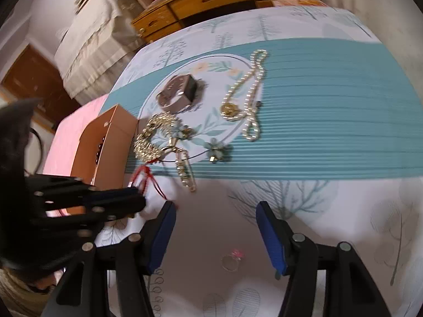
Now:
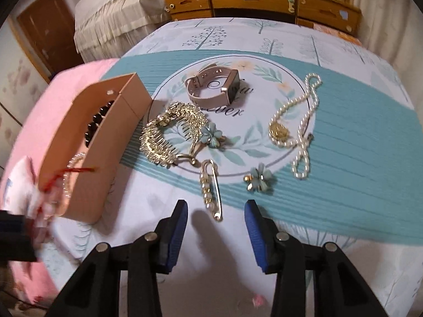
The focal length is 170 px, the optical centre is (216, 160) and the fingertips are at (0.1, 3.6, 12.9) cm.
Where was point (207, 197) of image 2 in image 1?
[182, 175]
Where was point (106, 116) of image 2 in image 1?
[104, 143]
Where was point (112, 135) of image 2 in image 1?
[113, 155]
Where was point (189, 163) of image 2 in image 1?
[171, 153]
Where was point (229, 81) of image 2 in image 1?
[185, 85]
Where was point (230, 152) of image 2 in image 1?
[195, 138]
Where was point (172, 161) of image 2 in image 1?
[160, 155]
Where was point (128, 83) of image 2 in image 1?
[114, 113]
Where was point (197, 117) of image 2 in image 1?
[169, 121]
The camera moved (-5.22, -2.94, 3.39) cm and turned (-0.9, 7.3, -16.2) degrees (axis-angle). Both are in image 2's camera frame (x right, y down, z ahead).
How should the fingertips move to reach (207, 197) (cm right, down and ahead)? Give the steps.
Same point in image 1: (182, 175)
Lens distortion: small
Corrected for the turn = (182, 175) rotated by (0.9, -7.3, 16.2) degrees = (156, 159)
Shift in x = 156 - 207 = -51 px
Pixels from centre = 156 - 216 = -60 px
Depth = (focal length · move right - pixels from centre · move ahead) / shift = (170 · (-5.22) - (-60) · 3.39) / (-51) = (-887.4 - (-203.4)) / (-51) = -684 / (-51) = 13.4 cm
Right of the camera = (x - centre x) · depth / focal length = (207 - 216) · 13.4 / 170 = -0.7 cm
Down from the camera = (y - centre y) · depth / focal length = (197 - 160) · 13.4 / 170 = 2.9 cm
From the fingertips = (right, down, depth) - fingertips = (-0.7, 2.9, 13.4) - (0.1, 3.6, 12.9) = (-0.8, -0.7, 0.5) cm
Is that point where the fingertips would close? maybe
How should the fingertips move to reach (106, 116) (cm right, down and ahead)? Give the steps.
Same point in image 1: (104, 143)
Lens distortion: too large to triangulate
Depth ≈ 14.0 cm
Right of the camera ≈ -11.0 cm
Down from the camera ≈ -4.4 cm
From the fingertips = (right, down, depth) - fingertips = (-11.0, -4.4, 14.0) - (0.1, 3.6, 12.9) = (-11.1, -8.0, 1.1) cm
Is that point where the fingertips would close? no
